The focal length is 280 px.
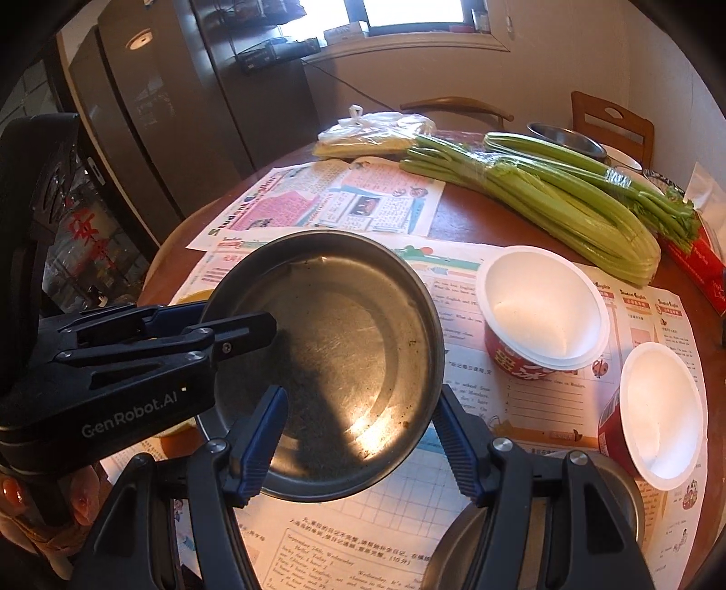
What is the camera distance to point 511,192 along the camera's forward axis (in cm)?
27.7

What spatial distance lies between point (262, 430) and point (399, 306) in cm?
8.8

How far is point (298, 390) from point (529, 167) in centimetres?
36.1

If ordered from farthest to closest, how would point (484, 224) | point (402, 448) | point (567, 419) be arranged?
point (484, 224) > point (567, 419) > point (402, 448)

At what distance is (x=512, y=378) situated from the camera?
184 millimetres

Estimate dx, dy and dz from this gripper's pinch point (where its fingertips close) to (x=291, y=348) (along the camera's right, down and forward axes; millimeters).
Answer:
(-38, -19, 18)

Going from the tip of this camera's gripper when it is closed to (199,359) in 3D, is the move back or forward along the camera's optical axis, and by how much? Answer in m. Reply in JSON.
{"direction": "back", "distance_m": 0.050}

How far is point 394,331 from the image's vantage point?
0.451ft

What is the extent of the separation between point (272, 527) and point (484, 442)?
6.49 inches

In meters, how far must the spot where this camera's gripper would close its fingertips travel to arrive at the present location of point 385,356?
0.022

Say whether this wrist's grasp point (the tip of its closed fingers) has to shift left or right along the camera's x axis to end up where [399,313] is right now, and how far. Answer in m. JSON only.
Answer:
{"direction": "right", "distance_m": 0.019}

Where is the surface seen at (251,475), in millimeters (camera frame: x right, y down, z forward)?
(-33, 48, 70)

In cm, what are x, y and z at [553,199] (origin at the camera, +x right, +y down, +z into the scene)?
(22.1, -13.5, 24.0)

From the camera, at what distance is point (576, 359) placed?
13.0 cm

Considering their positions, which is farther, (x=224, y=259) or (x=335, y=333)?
(x=224, y=259)

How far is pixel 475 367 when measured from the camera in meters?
0.194

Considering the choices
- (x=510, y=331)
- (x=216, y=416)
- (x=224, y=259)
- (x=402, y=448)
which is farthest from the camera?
(x=224, y=259)

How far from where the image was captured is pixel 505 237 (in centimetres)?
27.6

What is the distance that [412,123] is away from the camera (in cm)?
44.5

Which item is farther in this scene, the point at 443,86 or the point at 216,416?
the point at 443,86

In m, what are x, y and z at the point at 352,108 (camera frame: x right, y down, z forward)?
(-0.014, -0.416, 0.440)

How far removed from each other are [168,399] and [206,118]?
0.937 meters

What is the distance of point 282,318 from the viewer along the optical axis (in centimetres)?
15.3

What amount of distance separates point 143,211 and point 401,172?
1458 mm

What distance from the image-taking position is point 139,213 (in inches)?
43.66

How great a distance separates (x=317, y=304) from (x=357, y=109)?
0.507 metres

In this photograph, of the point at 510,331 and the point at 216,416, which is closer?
the point at 216,416
